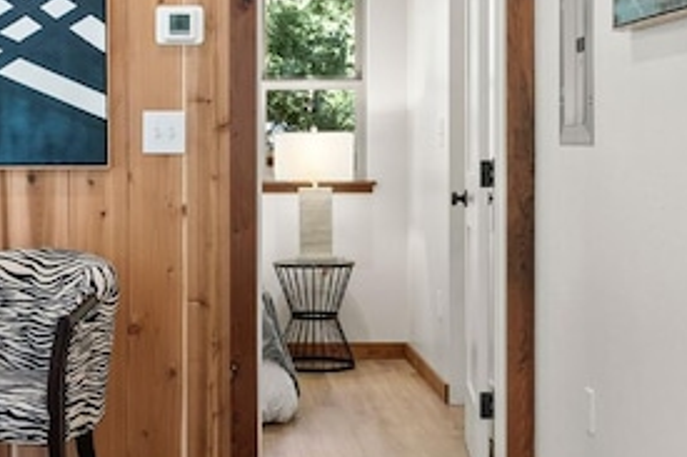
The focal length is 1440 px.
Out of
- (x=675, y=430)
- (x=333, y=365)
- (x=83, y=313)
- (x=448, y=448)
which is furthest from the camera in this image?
(x=333, y=365)

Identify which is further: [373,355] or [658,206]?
[373,355]

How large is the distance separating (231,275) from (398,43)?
3603 mm

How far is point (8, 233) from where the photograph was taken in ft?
14.7

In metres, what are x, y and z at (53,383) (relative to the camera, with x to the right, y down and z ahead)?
(-0.77, 0.41, 3.79)

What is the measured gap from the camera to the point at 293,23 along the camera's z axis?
7.94 metres

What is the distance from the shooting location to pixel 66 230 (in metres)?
4.49

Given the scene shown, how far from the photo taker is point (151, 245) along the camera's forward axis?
4531 millimetres

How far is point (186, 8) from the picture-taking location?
4.49m

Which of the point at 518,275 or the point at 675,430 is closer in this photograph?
the point at 675,430

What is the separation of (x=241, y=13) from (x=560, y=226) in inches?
46.7

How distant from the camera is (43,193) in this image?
177 inches

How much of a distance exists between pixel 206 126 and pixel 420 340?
3.08 metres

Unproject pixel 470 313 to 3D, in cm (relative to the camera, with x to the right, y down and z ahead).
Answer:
(44, 30, 513)

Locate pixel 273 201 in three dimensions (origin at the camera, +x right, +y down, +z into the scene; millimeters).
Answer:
(-379, -149, 7798)

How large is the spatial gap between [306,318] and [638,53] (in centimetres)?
431

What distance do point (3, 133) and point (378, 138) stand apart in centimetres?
370

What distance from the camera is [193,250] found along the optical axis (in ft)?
14.9

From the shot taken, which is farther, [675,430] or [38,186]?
[38,186]

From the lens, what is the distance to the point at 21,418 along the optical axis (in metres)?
3.81

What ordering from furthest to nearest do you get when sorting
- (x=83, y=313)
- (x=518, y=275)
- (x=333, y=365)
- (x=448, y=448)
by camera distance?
(x=333, y=365), (x=448, y=448), (x=518, y=275), (x=83, y=313)

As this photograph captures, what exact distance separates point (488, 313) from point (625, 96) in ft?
4.61

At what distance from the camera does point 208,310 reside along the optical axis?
4569mm
